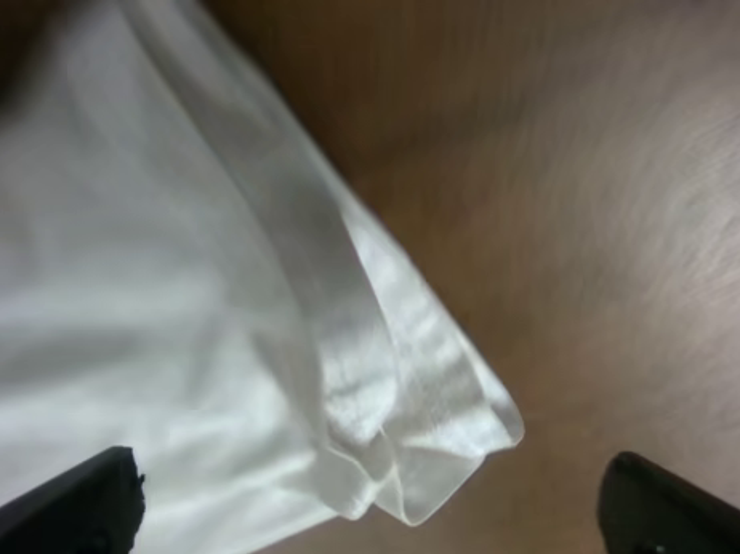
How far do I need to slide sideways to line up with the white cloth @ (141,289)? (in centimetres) Maybe 7.1 cm to the left.
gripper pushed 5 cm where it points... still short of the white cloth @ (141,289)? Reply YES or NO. YES
